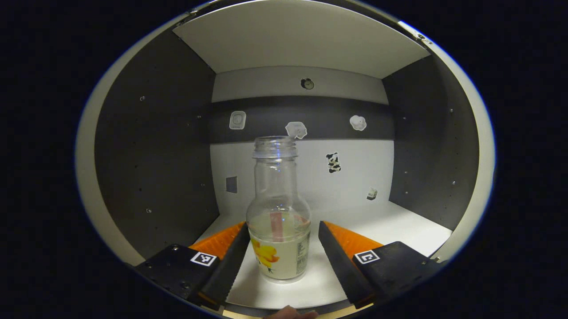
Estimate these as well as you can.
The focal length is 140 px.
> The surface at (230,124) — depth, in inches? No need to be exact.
The z-distance from the camera to the surface at (230,124) is 12 in.
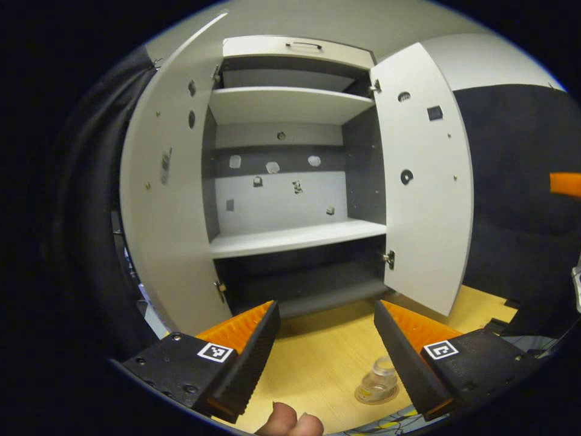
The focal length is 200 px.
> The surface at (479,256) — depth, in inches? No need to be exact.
The z-distance from the camera to the surface at (479,256) is 27 in.
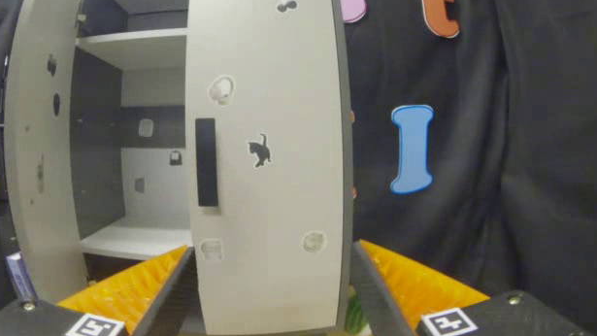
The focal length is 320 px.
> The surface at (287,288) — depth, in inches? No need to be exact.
The z-distance from the camera to the surface at (287,288) is 21 in.
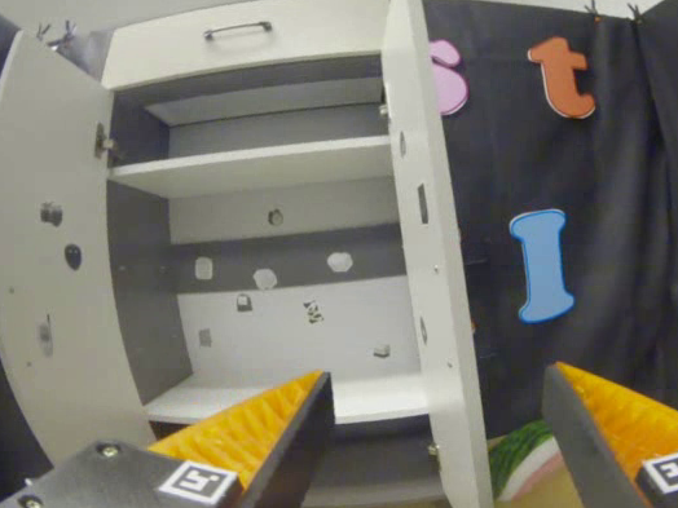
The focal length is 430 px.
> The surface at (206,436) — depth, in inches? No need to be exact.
The z-distance from the camera to the surface at (206,436) is 4 in.
